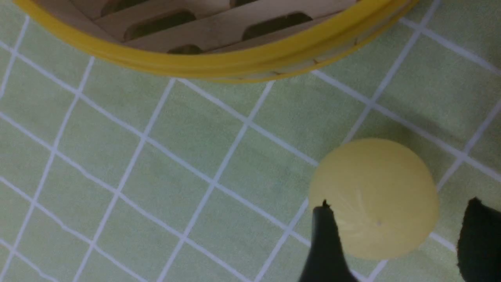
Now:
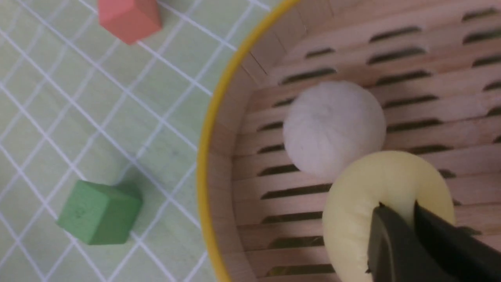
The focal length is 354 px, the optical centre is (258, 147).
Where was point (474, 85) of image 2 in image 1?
out of view
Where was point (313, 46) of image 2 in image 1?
out of view
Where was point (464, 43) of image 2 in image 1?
out of view
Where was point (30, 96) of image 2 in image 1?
out of view
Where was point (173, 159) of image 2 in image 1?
out of view
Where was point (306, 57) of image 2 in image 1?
out of view
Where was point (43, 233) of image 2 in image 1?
out of view
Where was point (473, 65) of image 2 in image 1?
out of view
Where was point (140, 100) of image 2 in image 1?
out of view
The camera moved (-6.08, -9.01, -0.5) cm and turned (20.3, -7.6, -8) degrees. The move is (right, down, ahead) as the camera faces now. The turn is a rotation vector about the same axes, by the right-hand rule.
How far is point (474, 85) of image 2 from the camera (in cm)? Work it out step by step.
Match in image 1: out of view, so can't triangulate
Depth by eye ≈ 18.7 cm
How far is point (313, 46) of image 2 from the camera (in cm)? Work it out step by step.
Match in image 1: out of view, so can't triangulate
Depth by eye ≈ 22.6 cm
